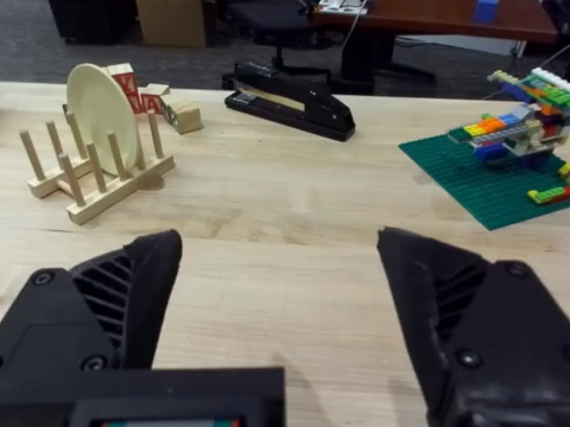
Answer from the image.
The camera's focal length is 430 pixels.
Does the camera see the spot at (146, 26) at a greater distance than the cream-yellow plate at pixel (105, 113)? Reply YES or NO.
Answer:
YES
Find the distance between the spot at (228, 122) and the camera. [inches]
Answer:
22.5 inches
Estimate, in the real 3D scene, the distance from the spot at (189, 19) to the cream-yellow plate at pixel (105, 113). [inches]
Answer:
110.0 inches
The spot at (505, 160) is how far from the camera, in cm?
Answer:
50.1 centimetres
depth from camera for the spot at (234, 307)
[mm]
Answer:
347 millimetres
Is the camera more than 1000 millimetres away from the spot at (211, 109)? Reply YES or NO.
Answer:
NO
